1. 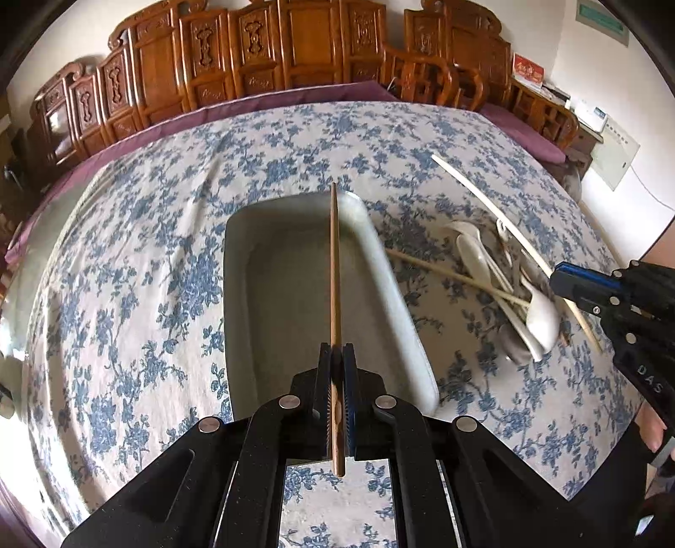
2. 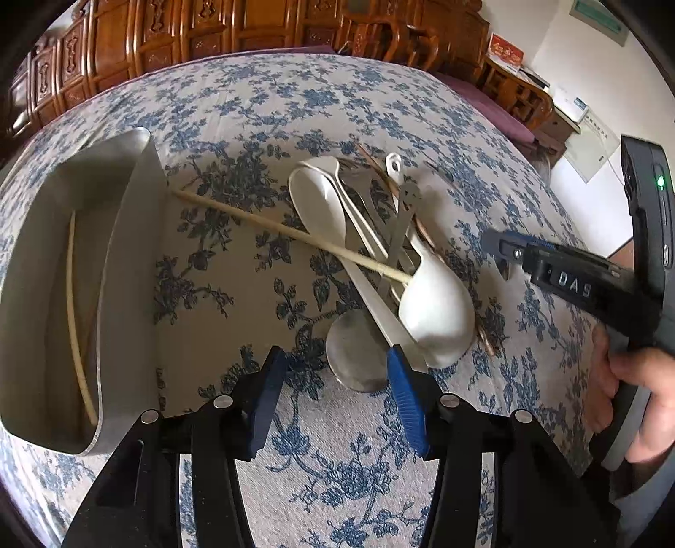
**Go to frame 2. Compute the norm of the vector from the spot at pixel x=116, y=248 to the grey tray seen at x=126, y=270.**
1.4cm or so.

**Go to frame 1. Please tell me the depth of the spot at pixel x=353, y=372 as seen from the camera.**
About 9.0cm from the camera.

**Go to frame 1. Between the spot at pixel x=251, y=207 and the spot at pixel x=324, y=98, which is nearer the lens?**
The spot at pixel x=251, y=207 sits closer.

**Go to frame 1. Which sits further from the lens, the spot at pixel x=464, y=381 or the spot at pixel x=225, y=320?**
Probably the spot at pixel x=464, y=381.

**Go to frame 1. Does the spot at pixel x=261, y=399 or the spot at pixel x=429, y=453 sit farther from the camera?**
The spot at pixel x=261, y=399 lies farther out.

